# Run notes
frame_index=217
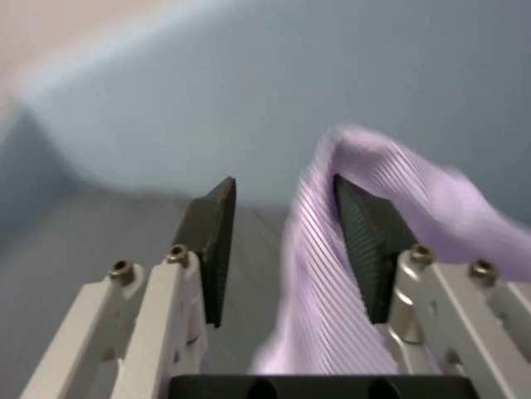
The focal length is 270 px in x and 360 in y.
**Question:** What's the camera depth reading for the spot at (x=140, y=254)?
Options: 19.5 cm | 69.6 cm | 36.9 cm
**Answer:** 69.6 cm

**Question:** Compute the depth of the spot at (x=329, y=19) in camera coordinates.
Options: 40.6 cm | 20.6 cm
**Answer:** 40.6 cm

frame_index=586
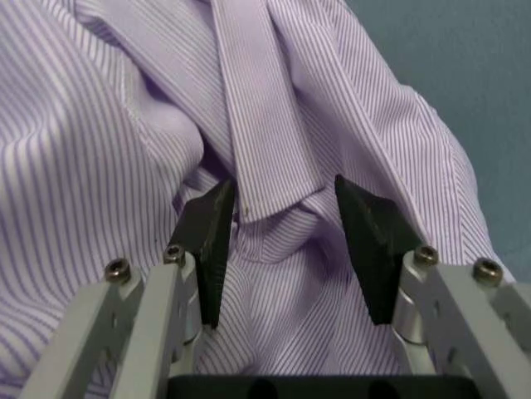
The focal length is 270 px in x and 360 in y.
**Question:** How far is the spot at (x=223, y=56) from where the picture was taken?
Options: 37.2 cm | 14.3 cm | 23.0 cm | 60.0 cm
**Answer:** 14.3 cm

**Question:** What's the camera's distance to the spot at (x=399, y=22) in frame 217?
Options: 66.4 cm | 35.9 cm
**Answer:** 35.9 cm

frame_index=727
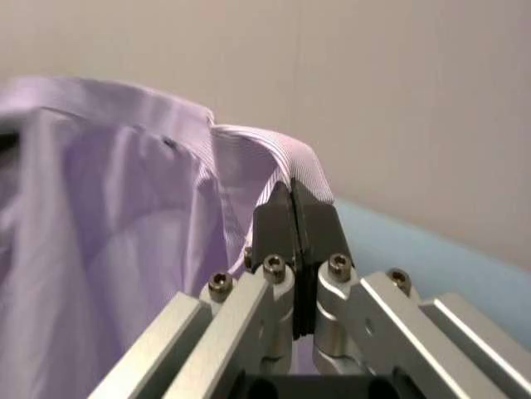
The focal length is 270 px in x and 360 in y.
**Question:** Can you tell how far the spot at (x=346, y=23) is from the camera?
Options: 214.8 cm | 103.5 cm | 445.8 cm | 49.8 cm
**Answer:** 49.8 cm

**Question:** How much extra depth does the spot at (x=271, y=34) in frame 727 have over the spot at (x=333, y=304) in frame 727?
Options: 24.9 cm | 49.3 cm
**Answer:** 49.3 cm

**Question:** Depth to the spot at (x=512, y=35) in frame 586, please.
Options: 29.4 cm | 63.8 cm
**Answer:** 29.4 cm

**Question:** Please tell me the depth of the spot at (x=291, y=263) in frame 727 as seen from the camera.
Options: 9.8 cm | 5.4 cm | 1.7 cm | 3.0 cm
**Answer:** 9.8 cm

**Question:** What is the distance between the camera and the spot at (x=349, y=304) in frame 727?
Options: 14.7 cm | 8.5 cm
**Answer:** 8.5 cm

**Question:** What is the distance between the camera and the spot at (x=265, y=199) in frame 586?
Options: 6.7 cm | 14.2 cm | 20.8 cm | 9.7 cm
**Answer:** 14.2 cm

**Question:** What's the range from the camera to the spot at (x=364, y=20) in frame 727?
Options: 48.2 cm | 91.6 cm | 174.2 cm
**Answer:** 48.2 cm

